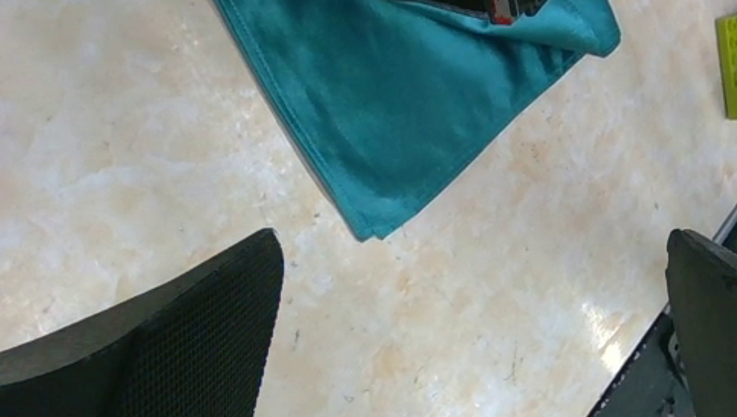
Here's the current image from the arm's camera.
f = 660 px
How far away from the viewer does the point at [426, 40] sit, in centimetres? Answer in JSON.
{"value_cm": 39.0}
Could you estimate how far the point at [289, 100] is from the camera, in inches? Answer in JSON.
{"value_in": 13.7}
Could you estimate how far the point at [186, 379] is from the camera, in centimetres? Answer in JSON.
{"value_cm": 10.7}
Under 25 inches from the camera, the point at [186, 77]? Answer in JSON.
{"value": true}
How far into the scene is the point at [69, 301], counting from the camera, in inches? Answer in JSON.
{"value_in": 12.1}
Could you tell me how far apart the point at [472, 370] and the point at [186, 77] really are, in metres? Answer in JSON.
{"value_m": 0.256}
